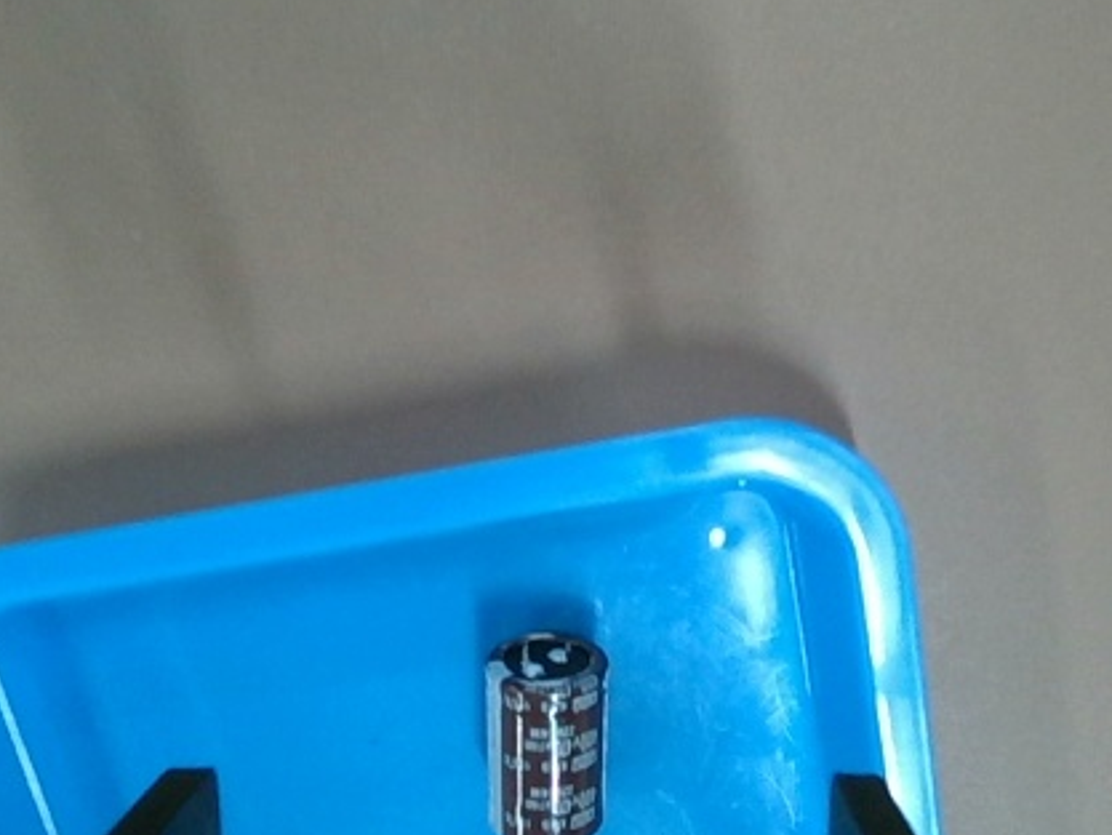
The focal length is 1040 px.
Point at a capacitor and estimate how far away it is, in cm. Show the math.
Position in the image: (550, 737)
Opposite edges: (489, 742), (604, 742)
Apparent size = 604 - 489 = 115 px
True size: about 2.8 cm
Depth = focal length * true size / apparent size = 1040 * 2.8 / 115 = 25.3 cm
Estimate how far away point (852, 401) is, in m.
0.25
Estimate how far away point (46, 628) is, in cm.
27.2
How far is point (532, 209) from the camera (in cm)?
24.2
